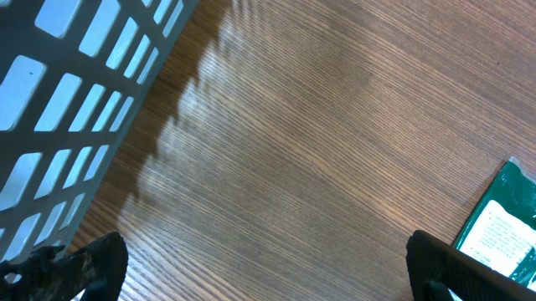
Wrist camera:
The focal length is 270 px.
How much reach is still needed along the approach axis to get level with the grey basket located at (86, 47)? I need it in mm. 69 mm
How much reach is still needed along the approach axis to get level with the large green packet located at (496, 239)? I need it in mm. 113 mm
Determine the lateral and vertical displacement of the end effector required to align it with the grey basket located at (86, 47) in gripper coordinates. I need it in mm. left 88 mm, up 60 mm
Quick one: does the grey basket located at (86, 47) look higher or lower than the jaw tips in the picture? higher
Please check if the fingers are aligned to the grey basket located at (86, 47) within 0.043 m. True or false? false
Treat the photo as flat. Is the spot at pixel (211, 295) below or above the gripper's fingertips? below
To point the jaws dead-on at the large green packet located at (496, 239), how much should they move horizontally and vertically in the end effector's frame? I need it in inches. right 8.1 in, down 4.2 in
